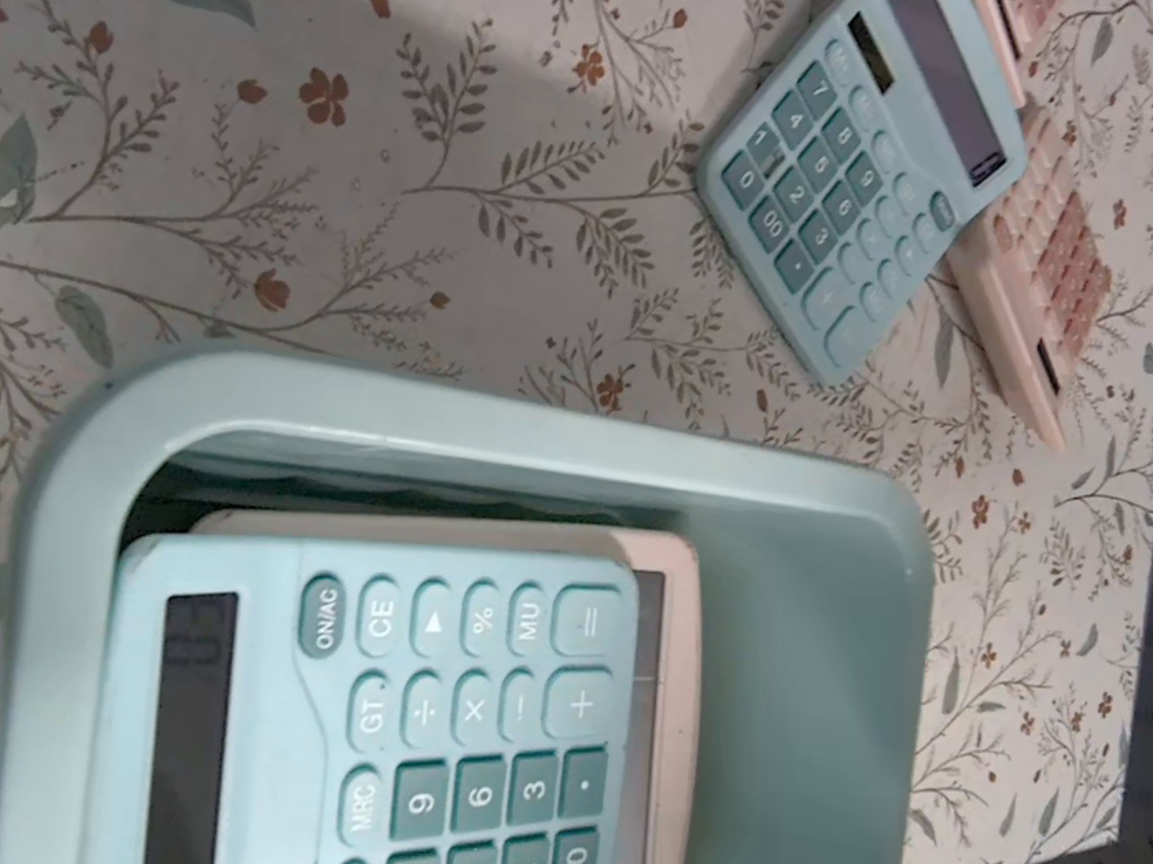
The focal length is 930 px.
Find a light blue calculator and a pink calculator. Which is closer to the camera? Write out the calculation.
Light blue calculator: at (875, 143), depth ≈ 40.2 cm
Pink calculator: at (1030, 273), depth ≈ 47.7 cm
Compare the depths: 40.2 < 47.7
Closer: light blue calculator
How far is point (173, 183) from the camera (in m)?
0.269
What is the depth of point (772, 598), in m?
0.267
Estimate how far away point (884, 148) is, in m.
0.404
